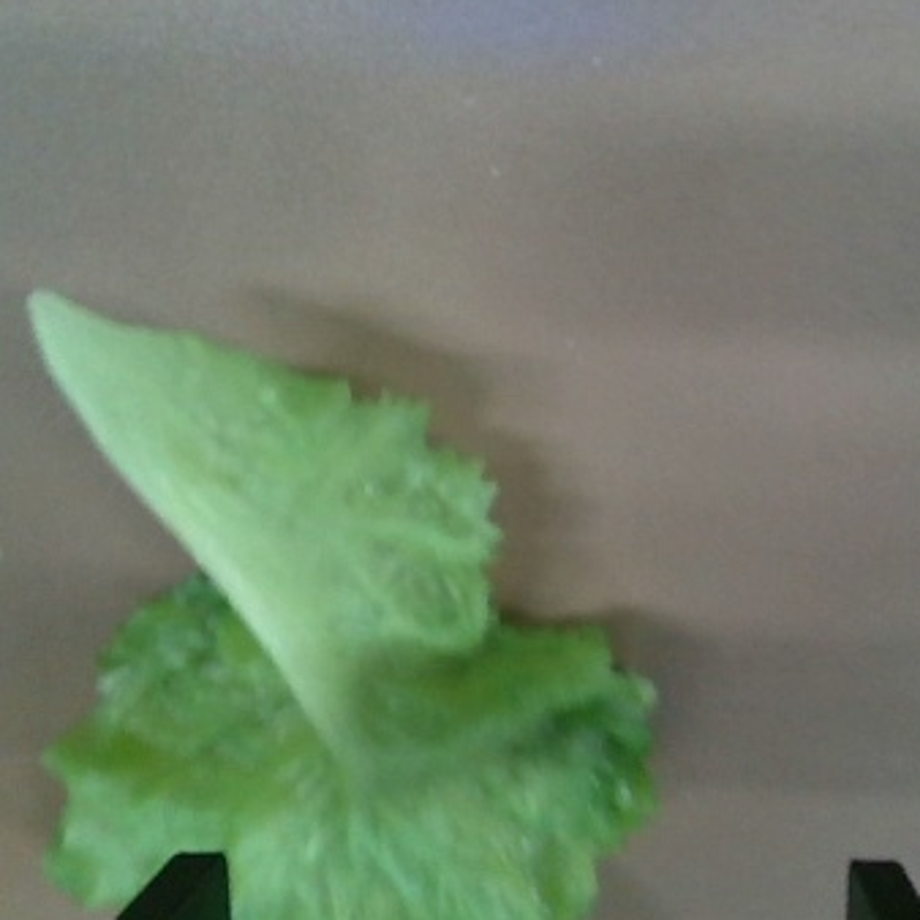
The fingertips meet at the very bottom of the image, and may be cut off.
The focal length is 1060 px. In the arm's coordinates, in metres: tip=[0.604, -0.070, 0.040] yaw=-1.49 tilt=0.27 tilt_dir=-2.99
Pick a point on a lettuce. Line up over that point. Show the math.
Lettuce: at (412, 768)
Going straight down, the gripper lands at: (552, 748)
Offset right in the image ≈ -0.024 m
Offset up in the image ≈ 0.004 m
Image right, in the arm's axes = (cos(yaw), sin(yaw)) = (cos(-1.49), sin(-1.49)) = (0.081, -0.997)
Image up, in the arm's axes = (-sin(yaw), cos(yaw)) = (0.997, 0.081)
Move = offset right × image right + offset up × image up = -0.024 × (0.081, -0.997) + 0.004 × (0.997, 0.081) = (0.002, 0.024) m
Goal = tip + move = (0.604, -0.070) + (0.002, 0.024) = (0.606, -0.046) m
Length of the move = √(0.002² + 0.024²) = 0.024 m
Lined up to begin with (within 0.02 m)? 0.024 ≥ 0.02, so no
